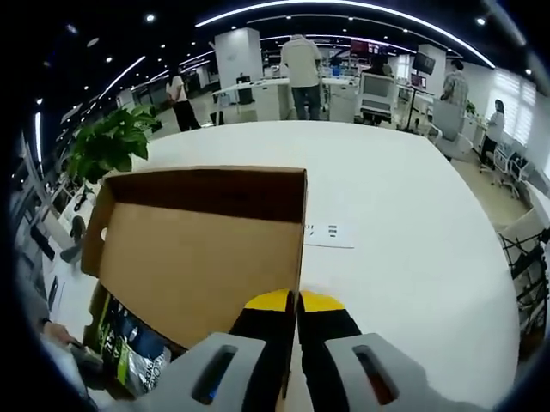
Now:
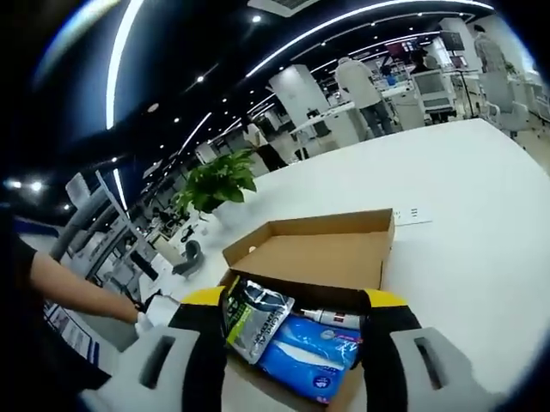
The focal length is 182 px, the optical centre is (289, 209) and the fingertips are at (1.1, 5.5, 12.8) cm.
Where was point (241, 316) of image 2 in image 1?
[121, 354]
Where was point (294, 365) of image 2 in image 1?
out of view
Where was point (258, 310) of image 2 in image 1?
[135, 352]
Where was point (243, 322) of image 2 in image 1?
[125, 362]
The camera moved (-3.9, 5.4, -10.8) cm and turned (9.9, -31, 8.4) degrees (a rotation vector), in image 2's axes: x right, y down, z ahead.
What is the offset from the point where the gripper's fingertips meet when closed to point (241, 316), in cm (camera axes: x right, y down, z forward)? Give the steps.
Same point in image 1: (121, 354)
Lens distortion: too large to triangulate
Depth by eye ≈ 25.4 cm
Right of the camera ≈ -7.8 cm
Down from the camera ≈ 17.7 cm
From the fingertips = (right, down, depth) − fingertips = (-7.8, 17.7, 25.4) − (1.1, 5.5, 12.8) = (-8.9, 12.2, 12.6) cm
Between the fingers? no
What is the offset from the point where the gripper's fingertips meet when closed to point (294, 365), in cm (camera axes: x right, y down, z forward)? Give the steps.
Same point in image 1: out of view, so can't triangulate
Depth by eye ≈ 16.0 cm
Right of the camera ≈ 0.6 cm
Down from the camera ≈ 19.0 cm
From the fingertips = (right, down, depth) − fingertips = (0.6, 19.0, 16.0) − (1.1, 5.5, 12.8) = (-0.5, 13.5, 3.2) cm
Between the fingers? no
